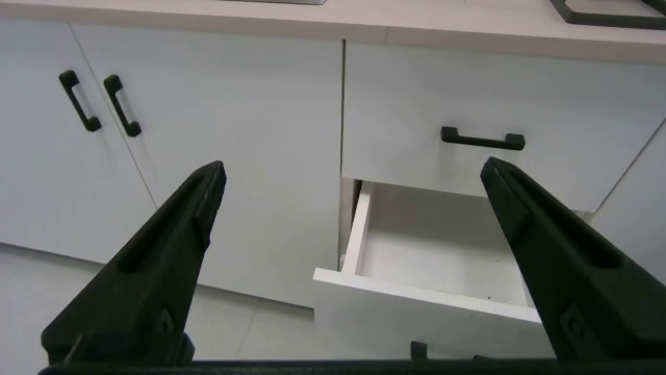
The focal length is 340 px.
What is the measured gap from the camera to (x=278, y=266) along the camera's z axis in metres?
0.74

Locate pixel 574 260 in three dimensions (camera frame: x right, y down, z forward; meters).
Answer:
(0.060, 0.017, 0.083)

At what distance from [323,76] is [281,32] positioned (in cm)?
7.3

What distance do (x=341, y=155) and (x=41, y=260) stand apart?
108.7 cm

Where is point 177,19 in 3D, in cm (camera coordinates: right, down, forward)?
(-18.8, -21.2, 41.6)

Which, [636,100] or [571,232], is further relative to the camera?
[636,100]

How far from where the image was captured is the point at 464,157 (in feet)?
1.57

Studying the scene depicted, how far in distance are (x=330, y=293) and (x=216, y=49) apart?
0.35m

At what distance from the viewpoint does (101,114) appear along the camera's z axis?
571 mm

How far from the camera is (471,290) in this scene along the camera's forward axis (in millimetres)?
594

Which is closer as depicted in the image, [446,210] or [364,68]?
[364,68]

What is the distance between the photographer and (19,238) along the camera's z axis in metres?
0.92

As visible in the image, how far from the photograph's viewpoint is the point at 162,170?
2.046 feet

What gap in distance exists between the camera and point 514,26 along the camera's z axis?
37.3 cm

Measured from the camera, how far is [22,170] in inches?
28.41

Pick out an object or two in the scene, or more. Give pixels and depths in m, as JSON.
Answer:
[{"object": "open drawer", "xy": [437, 259], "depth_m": 0.642}]

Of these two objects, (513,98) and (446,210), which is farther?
(446,210)

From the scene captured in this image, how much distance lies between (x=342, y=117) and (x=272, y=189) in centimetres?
19.2
